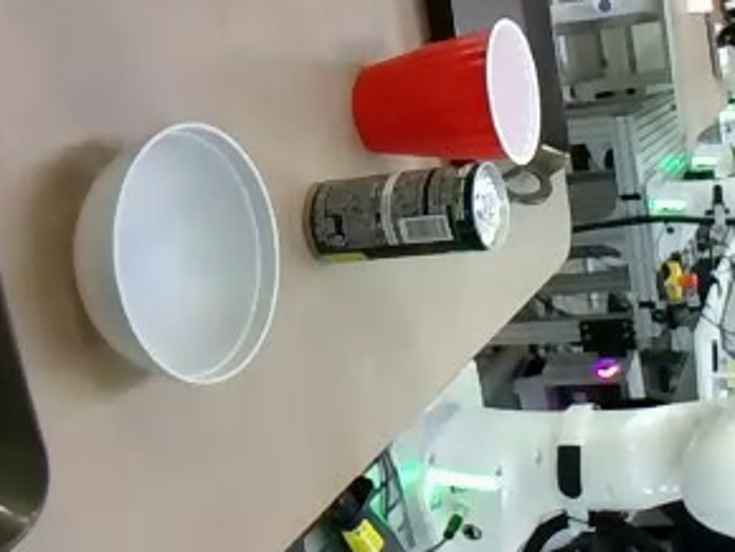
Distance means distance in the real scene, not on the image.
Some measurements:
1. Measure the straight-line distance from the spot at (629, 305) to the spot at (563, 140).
2.041 meters
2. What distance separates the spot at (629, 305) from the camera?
2.912 meters
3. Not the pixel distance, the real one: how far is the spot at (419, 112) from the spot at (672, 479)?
0.529 meters
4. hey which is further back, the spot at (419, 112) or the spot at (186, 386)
the spot at (419, 112)
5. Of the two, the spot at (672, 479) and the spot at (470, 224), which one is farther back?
the spot at (672, 479)
